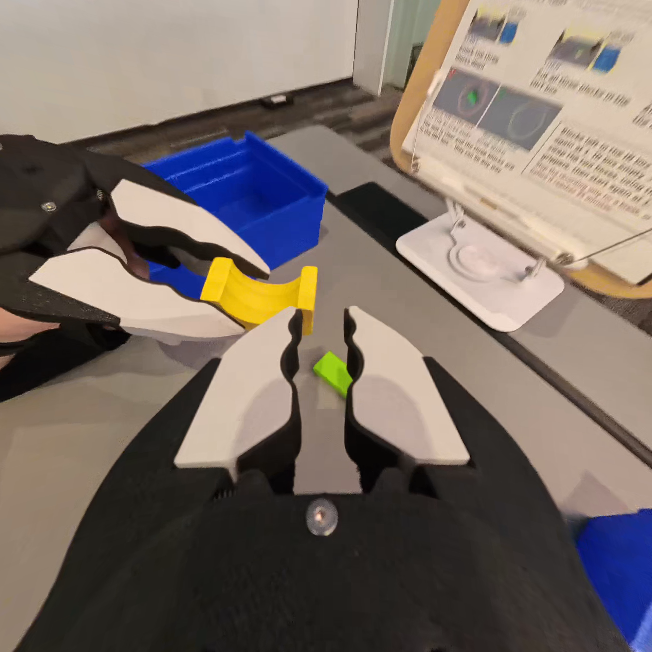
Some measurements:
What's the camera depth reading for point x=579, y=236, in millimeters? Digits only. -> 250
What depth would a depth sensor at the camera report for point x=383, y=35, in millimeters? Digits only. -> 2441
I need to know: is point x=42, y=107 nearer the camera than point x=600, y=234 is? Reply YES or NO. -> NO
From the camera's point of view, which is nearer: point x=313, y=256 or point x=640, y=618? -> point x=640, y=618
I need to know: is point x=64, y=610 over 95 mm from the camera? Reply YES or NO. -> NO
